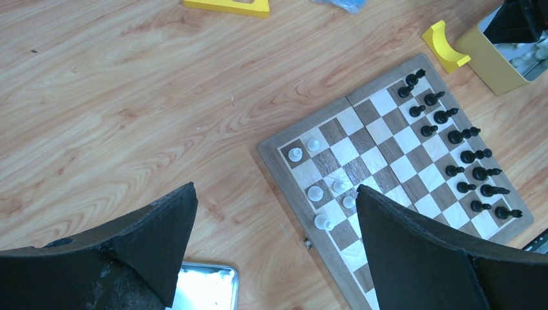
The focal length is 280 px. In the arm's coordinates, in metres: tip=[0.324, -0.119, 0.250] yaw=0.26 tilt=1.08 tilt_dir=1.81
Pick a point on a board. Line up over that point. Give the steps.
Board: pixel (375, 153)
Going straight down, the gripper lands at: (268, 202)
Error right in the picture ≈ 0.145 m
Error up in the picture ≈ 0.067 m
Picture right, in the arm's axes = (cos(yaw), sin(yaw)) = (cos(0.26), sin(0.26)) = (0.966, 0.257)
Picture up, in the arm's axes = (-sin(yaw), cos(yaw)) = (-0.257, 0.966)
Move = error right · picture right + error up · picture up = 0.145 · (0.966, 0.257) + 0.067 · (-0.257, 0.966) = (0.123, 0.102) m
Goal = tip + move = (0.324, -0.119) + (0.123, 0.102) = (0.447, -0.017) m
Length of the move = √(0.123² + 0.102²) = 0.160 m
Lined up before the move (within 0.02 m)? 0.160 ≥ 0.02, so no
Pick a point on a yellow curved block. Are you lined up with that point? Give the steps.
Yellow curved block: pixel (453, 59)
Going straight down, the gripper lands at: (268, 202)
Error right in the picture ≈ 0.278 m
Error up in the picture ≈ 0.217 m
Picture right, in the arm's axes = (cos(yaw), sin(yaw)) = (cos(0.26), sin(0.26)) = (0.966, 0.257)
Picture up, in the arm's axes = (-sin(yaw), cos(yaw)) = (-0.257, 0.966)
Move = error right · picture right + error up · picture up = 0.278 · (0.966, 0.257) + 0.217 · (-0.257, 0.966) = (0.213, 0.281) m
Goal = tip + move = (0.324, -0.119) + (0.213, 0.281) = (0.537, 0.162) m
Length of the move = √(0.213² + 0.281²) = 0.353 m
Lined up (within 0.02 m)? 0.353 ≥ 0.02, so no
